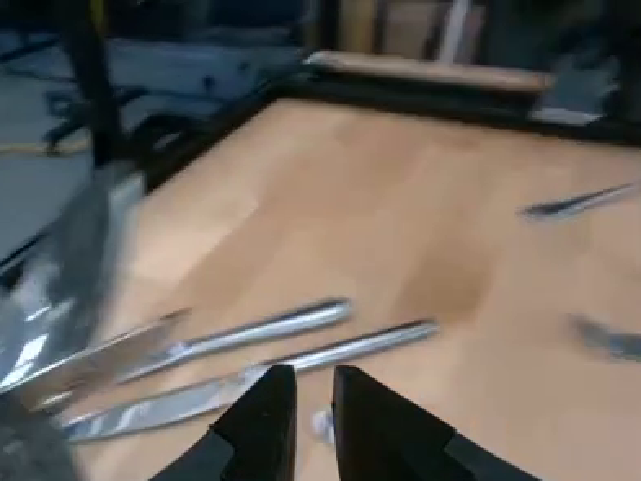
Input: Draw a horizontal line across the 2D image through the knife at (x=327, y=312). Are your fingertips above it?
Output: no
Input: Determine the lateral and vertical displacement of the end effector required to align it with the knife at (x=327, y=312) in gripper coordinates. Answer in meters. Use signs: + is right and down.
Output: (0.038, 0.068)
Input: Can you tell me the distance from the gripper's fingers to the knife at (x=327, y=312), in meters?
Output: 0.232
